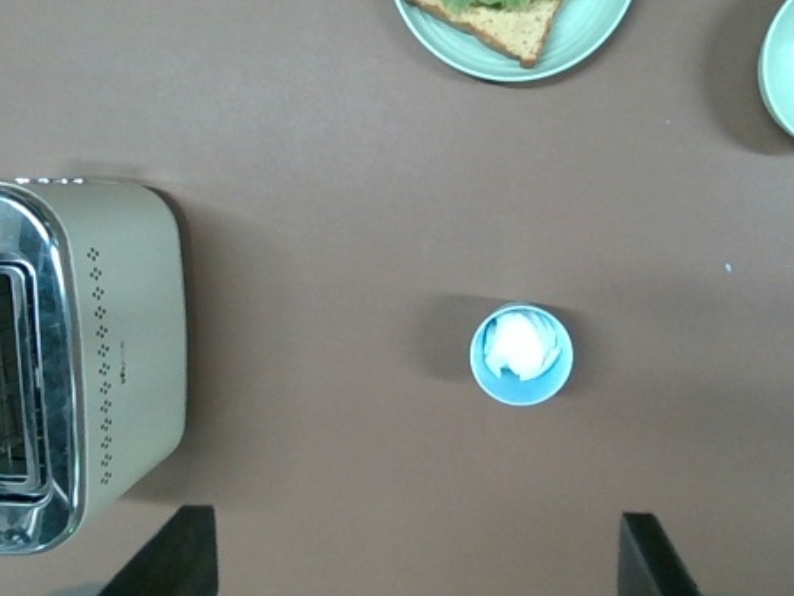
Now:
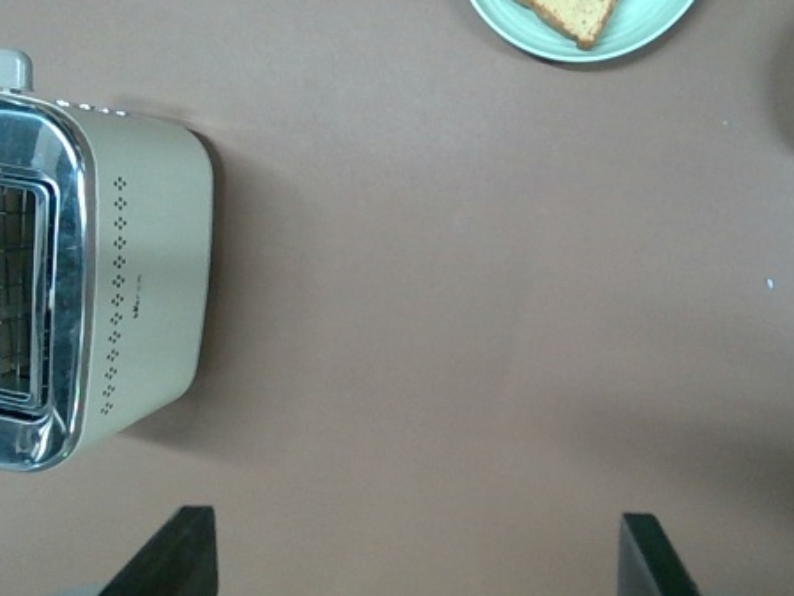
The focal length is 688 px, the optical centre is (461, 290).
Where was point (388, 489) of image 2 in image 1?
[390, 512]
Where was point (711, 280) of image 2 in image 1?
[674, 271]
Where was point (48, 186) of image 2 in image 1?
[22, 267]
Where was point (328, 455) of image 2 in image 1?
[327, 488]
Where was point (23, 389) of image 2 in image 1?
[20, 472]
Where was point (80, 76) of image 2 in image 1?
[27, 147]
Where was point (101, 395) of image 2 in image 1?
[99, 465]
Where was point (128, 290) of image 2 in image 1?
[113, 358]
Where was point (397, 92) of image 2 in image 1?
[351, 128]
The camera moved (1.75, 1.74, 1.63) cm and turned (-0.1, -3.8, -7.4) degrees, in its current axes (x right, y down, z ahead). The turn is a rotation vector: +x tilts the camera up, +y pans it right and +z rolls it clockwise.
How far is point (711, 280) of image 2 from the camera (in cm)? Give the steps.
Match in image 1: (674, 271)
Lens distortion: small
With the camera's turn undone = (674, 271) rotated by (0.1, 3.8, 7.4) degrees = (726, 301)
Disparity in y = 301 - 280 = 21 px
Pixels from centre = 301 - 290 = 11 px
Depth = (focal length * move down - pixels from centre * move ahead) / disparity = (688 * 1.74 - 11 * 1.63) / 21 = (1197.12 - 17.93) / 21 = 1179.19 / 21 = 56.2 cm
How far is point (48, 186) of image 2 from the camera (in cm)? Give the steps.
Match in image 1: (22, 267)
Lens distortion: small
With the camera's turn undone = (22, 267) rotated by (0.1, 3.8, 7.4) degrees = (90, 215)
Disparity in x = 90 - 48 = 42 px
Pixels from centre = 90 - 461 = -371 px
Depth = (focal length * move right - pixels from centre * move ahead) / disparity = (688 * 1.75 - (-371) * 1.63) / 42 = (1204 - (-604.73)) / 42 = 1808.73 / 42 = 43.1 cm
